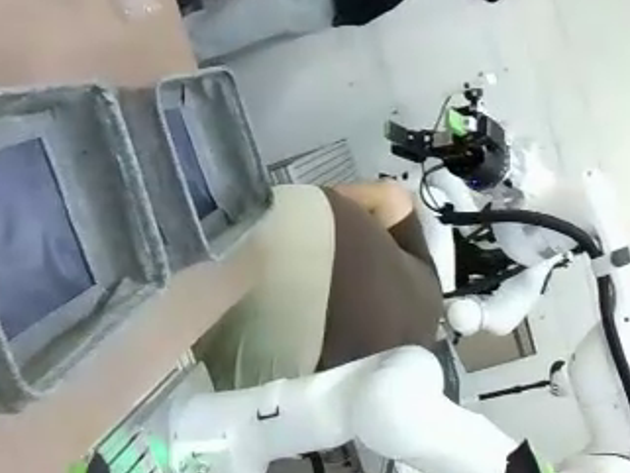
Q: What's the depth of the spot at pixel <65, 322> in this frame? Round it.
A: Estimated at 63 centimeters.
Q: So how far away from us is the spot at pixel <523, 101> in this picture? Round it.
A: Roughly 344 centimeters from the viewpoint.
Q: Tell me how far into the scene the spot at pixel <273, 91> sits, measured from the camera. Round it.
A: Around 369 centimeters.
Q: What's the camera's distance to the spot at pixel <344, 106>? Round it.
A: Close to 364 centimeters.
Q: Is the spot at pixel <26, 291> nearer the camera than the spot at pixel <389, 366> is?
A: yes
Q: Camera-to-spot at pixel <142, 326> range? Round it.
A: Close to 77 centimeters.
